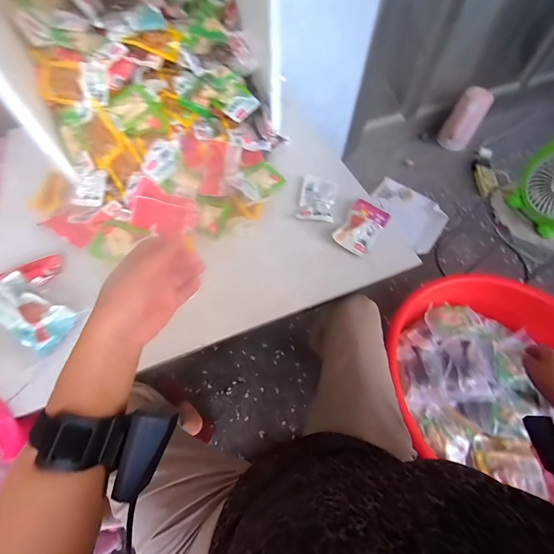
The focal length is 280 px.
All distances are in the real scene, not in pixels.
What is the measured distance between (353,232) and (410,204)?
33.84 inches

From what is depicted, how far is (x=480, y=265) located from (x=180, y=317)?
1159 millimetres

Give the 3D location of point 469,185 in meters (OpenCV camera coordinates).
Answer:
(0.918, -0.436, 1.341)

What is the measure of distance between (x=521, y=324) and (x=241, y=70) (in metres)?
1.089

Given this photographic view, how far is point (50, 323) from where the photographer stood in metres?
0.473

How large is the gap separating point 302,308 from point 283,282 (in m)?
0.069

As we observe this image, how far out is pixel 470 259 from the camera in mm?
1116

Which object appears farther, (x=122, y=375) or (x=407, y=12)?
(x=407, y=12)

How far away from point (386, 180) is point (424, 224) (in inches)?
10.88

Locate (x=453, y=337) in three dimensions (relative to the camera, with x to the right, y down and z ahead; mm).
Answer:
(537, 183, 854)

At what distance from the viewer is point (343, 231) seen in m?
0.572

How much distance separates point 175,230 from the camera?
22.39 inches

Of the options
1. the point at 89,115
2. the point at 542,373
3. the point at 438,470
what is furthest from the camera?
the point at 89,115

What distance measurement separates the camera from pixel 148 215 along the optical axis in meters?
0.574

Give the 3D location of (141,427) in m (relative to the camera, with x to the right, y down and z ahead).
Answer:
(-0.110, 0.121, 0.225)

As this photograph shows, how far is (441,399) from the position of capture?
0.773 metres

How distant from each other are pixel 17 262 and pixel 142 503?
52.1 centimetres

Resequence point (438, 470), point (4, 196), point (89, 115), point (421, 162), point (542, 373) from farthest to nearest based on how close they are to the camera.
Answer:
point (421, 162) > point (4, 196) > point (89, 115) > point (542, 373) > point (438, 470)

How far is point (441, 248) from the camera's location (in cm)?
115.8

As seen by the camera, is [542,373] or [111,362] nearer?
[111,362]

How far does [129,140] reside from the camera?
1.952 ft

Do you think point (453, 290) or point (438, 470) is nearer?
point (438, 470)

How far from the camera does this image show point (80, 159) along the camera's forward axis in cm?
58.2
